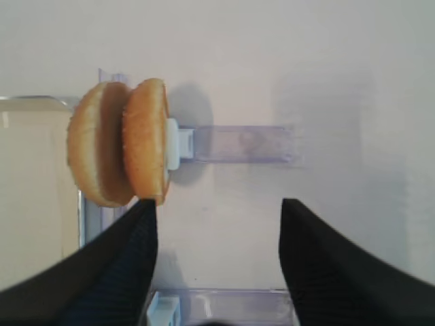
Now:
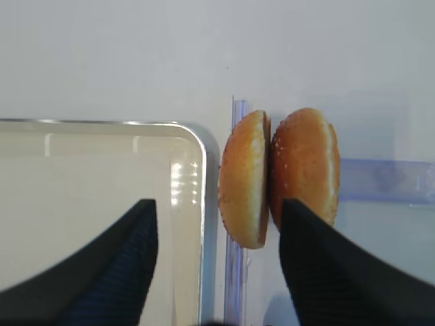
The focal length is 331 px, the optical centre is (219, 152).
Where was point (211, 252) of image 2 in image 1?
[97, 217]
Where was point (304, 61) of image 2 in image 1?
[175, 35]
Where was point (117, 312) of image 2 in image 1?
on the gripper
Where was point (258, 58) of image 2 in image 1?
[133, 33]
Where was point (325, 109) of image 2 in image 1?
[195, 80]
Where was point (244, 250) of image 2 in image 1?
hidden
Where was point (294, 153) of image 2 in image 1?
[129, 117]
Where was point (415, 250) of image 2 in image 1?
[274, 204]
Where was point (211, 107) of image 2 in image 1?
[91, 81]
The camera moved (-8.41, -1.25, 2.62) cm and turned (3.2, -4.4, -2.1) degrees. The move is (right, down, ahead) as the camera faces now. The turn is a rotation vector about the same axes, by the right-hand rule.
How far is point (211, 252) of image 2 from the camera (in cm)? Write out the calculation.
In image 1: (97, 217)
Lens distortion: small
Corrected for the turn = (97, 217) rotated by (-3.2, 4.4, 2.1) degrees = (121, 231)
Parallax in x = 121 - 211 = -90 px
Pixels from centre = 121 - 219 = -98 px
Depth = (focal length * move right - pixels from centre * move ahead) / parallax = (331 * (-8.41) - (-98) * 2.62) / (-90) = (-2783.71 - (-256.76)) / (-90) = -2526.95 / (-90) = 28.1 cm
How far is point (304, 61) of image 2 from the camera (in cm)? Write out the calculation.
In image 1: (175, 35)
Lens distortion: small
Corrected for the turn = (175, 35) rotated by (-3.2, 4.4, 2.1) degrees = (205, 55)
Parallax in x = 205 - 304 = -99 px
Pixels from centre = 205 - 219 = -14 px
Depth = (focal length * move right - pixels from centre * move ahead) / parallax = (331 * (-8.41) - (-14) * 2.62) / (-99) = (-2783.71 - (-36.68)) / (-99) = -2747.03 / (-99) = 27.7 cm
